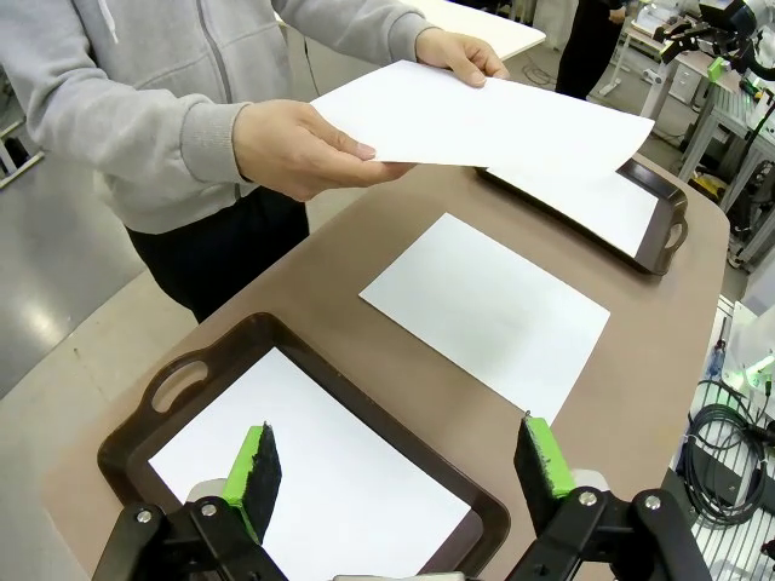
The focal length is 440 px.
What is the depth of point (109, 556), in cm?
6.8
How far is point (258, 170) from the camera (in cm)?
33.9
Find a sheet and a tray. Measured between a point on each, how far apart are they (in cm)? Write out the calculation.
Sheet: at (523, 332), depth ~ 55.9 cm
Tray: at (125, 454), depth ~ 43.2 cm
Offset in the image plane ~ 51.1 cm
Depth offset = 55.9 - 43.2 = 12.7 cm
Straight-line distance = sqrt(offset in the image plane**2 + depth offset**2) = sqrt(51.1**2 + 12.7**2) = 52.7 cm
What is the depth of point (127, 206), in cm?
56.6
